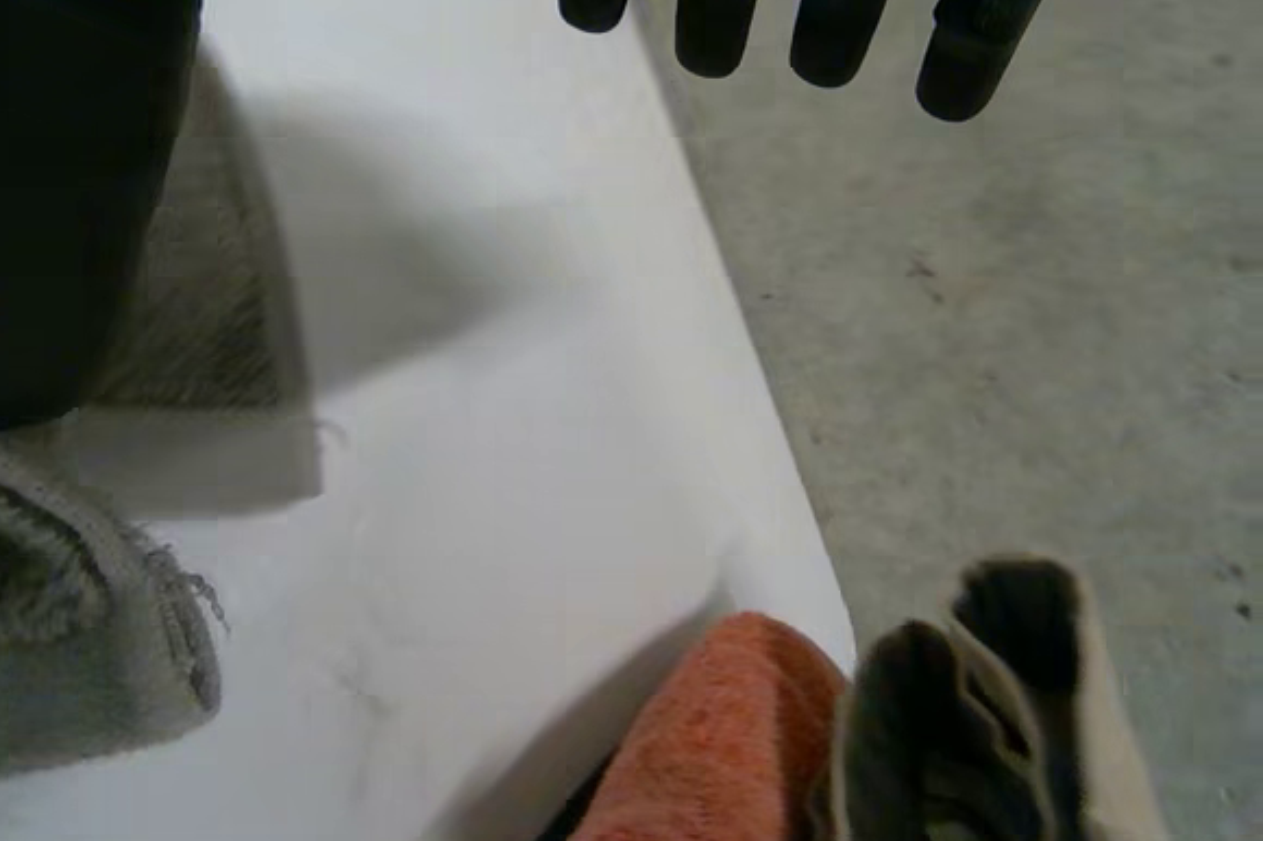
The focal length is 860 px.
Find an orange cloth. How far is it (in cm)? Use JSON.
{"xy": [693, 822], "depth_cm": 16.4}
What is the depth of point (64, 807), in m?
0.140
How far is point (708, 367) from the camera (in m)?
0.448
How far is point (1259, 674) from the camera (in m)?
0.460
